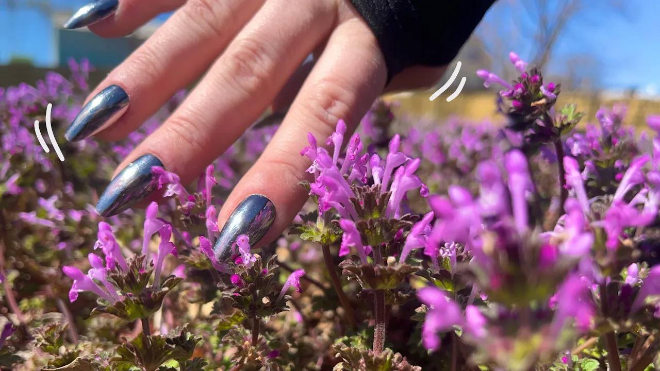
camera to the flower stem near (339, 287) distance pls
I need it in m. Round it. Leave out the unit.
0.15
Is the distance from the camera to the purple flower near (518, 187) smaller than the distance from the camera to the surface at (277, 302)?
yes
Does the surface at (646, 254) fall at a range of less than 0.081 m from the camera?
no
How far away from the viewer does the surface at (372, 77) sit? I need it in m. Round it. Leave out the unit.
0.18
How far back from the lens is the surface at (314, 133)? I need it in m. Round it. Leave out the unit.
0.17
